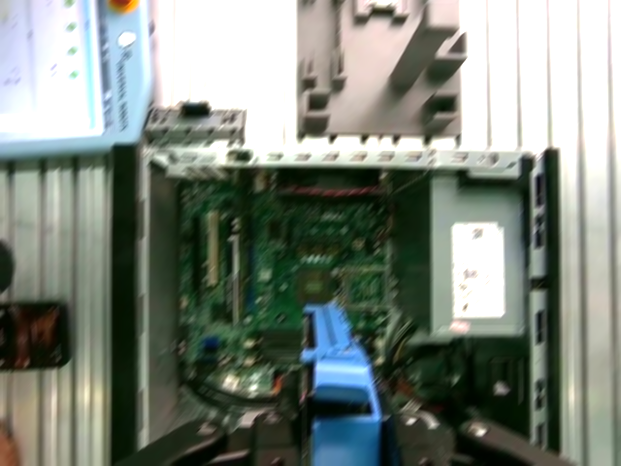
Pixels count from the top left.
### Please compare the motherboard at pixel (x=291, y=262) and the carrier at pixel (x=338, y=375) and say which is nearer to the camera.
carrier

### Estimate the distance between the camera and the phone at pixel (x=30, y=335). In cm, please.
45.2

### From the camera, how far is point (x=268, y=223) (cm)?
45.6

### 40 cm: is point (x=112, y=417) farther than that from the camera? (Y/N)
N

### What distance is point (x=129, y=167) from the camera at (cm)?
30.1

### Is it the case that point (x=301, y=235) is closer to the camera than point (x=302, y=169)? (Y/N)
N

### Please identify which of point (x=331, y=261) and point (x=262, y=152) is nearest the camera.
point (x=262, y=152)

